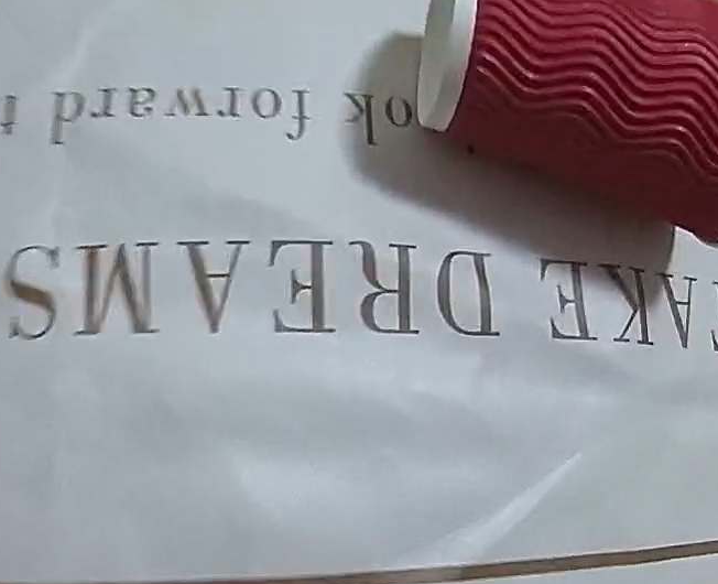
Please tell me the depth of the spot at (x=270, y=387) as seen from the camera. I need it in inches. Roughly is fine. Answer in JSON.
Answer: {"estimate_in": 8}
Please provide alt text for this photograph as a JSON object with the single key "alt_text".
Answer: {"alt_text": "A red object with a wavy ridged surface lies on its side on a pale sheet printed with upside-down lettering."}
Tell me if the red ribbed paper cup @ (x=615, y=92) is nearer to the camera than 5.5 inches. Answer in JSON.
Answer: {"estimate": false}
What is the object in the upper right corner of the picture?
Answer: A ribbed cup
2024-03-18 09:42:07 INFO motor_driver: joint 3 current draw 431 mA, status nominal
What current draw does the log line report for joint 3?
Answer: The log line reports a current draw of 431 mA for joint 3.
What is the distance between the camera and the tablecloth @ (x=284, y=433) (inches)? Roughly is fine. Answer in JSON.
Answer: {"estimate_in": 8}
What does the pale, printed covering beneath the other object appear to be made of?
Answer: Thin plastic or smooth fabric
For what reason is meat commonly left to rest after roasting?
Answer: Meat is rested after roasting so that it retains more of its juices when it is carved.
